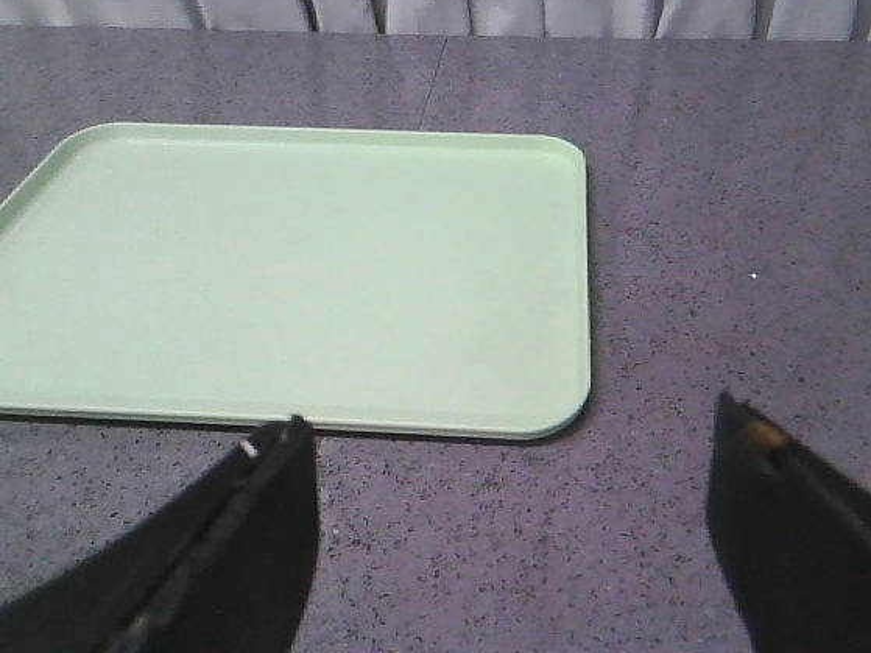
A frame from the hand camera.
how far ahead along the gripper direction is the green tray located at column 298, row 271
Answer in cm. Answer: 32.5 centimetres along the approach axis.
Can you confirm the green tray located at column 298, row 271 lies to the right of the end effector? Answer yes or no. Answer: No.
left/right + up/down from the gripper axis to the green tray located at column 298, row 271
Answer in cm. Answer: Shift 12.1 centimetres left and 9.5 centimetres down.
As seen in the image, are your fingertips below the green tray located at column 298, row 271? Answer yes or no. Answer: Yes.
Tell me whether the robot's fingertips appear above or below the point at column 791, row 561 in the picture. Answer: In the picture, the robot's fingertips are above the point at column 791, row 561.
